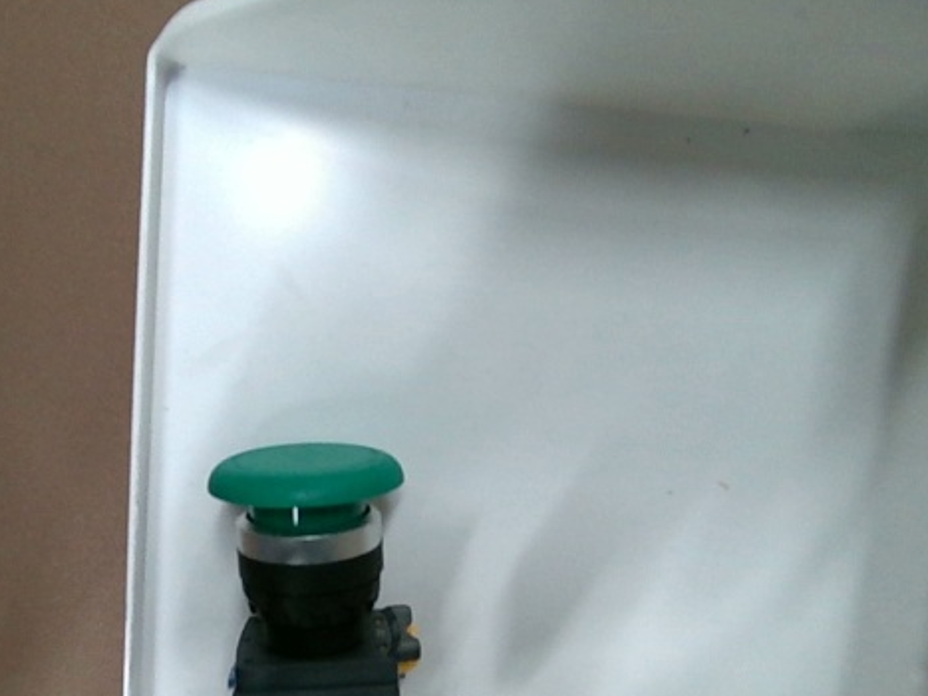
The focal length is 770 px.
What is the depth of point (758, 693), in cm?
22.4
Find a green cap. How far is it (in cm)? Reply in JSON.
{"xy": [301, 486], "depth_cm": 15.9}
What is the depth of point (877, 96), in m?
0.18
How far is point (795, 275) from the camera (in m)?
0.21
